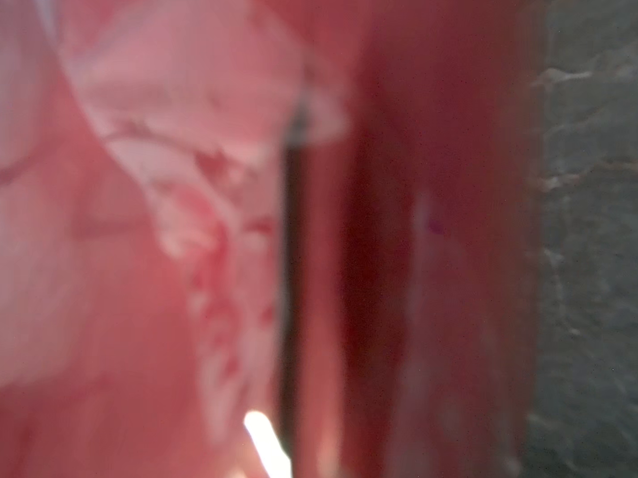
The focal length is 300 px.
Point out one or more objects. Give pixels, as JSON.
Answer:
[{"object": "dark slit", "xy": [289, 295]}]

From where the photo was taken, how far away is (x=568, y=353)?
6.8cm

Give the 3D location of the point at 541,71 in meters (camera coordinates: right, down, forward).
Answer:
(0.057, -0.041, 0.074)

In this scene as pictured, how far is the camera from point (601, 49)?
66 millimetres

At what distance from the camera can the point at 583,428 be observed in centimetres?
6.6

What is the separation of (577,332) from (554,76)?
0.059 m

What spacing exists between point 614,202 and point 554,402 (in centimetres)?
4.5

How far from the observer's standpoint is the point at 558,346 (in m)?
0.069

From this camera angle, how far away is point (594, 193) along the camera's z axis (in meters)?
0.066

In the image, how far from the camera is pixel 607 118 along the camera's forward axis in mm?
65

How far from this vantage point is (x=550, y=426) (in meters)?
0.070

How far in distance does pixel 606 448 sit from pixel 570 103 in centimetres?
7.4

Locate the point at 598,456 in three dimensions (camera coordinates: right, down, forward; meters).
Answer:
(0.061, 0.045, 0.064)

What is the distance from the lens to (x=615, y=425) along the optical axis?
6.3 cm
